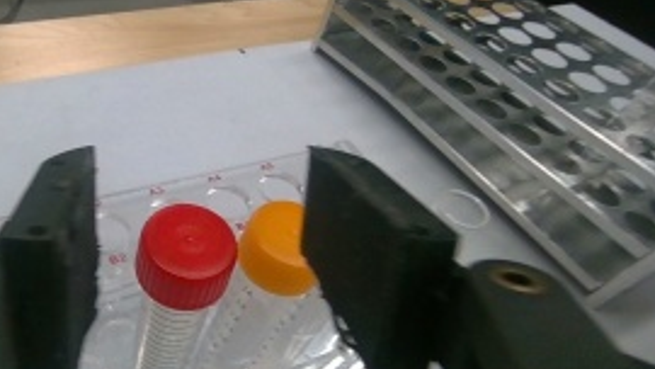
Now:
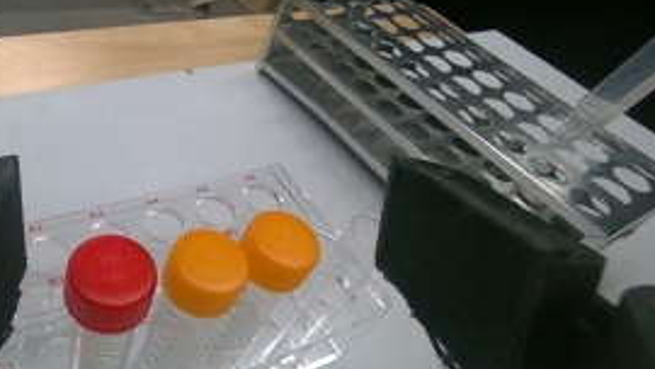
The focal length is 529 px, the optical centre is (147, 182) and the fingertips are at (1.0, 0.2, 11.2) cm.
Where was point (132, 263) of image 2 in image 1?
[210, 234]
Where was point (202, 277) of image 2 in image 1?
[284, 251]
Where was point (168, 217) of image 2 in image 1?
[231, 195]
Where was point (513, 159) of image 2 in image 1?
[608, 137]
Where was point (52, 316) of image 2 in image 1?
[112, 296]
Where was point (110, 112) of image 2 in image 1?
[162, 92]
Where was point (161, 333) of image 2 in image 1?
[233, 313]
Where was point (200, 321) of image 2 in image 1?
[276, 300]
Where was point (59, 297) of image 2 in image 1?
[120, 275]
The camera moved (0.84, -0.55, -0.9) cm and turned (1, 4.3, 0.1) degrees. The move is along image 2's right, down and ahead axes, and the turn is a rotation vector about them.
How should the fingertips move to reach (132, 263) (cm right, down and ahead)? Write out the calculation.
Match in image 1: (210, 234)
Lens distortion: small
Without the rotation = (210, 234) rotated by (-1, -4.3, -0.1) degrees = (170, 243)
Shift in x = 170 - 132 = 38 px
Pixels from centre = 170 - 147 = 23 px
Depth = (focal length × move right - pixels from centre × move ahead) / shift = (529 × 0.84 - 23 × (-0.9)) / 38 = (444.36 - (-20.7)) / 38 = 465.06 / 38 = 12.2 cm
Right of the camera = (x - centre x) × depth / focal length = (132 - 147) × 12.2 / 529 = -0.3 cm
Down from the camera = (y - centre y) × depth / focal length = (263 - 182) × 12.2 / 529 = 1.9 cm
Offset = (right, down, depth) - fingertips = (-0.3, 1.9, 12.2) - (1.0, 0.2, 11.2) = (-1.3, 1.7, 1.0) cm
If I closed now, would that point be between the fingertips? no
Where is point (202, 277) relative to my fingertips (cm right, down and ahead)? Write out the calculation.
Match in image 1: (284, 251)
Lens distortion: small
Without the rotation = (284, 251) rotated by (-1, -4.3, -0.1) degrees = (243, 259)
Shift in x = 243 - 202 = 41 px
Pixels from centre = 243 - 147 = 96 px
Depth = (focal length × move right - pixels from centre × move ahead) / shift = (529 × 0.84 - 96 × (-0.9)) / 41 = (444.36 - (-86.4)) / 41 = 530.76 / 41 = 12.9 cm
Right of the camera = (x - centre x) × depth / focal length = (202 - 147) × 12.9 / 529 = 1.3 cm
Down from the camera = (y - centre y) × depth / focal length = (277 - 182) × 12.9 / 529 = 2.3 cm
Offset = (right, down, depth) - fingertips = (1.3, 2.3, 12.9) - (1.0, 0.2, 11.2) = (0.3, 2.1, 1.7) cm
If I closed now, would that point be between the fingertips? no
